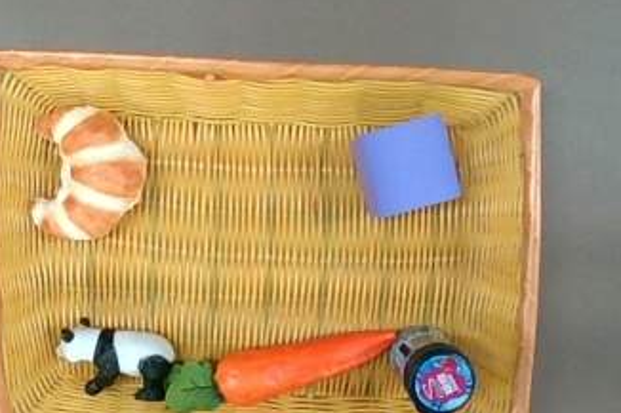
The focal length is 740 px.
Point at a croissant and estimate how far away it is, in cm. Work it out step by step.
Position in the image: (101, 162)
Edge pixels: (85, 238), (94, 107)
Apparent span = sqrt((94 - 85)^2 + (238 - 107)^2) = 131 px
Actual span: about 9.6 cm
Depth = focal length * actual span / apparent span = 740 * 9.6 / 131 = 54.2 cm
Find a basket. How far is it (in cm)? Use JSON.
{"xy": [250, 244], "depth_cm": 58.3}
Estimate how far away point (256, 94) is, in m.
0.536
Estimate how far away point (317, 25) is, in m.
0.567
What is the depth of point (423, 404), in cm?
50.7
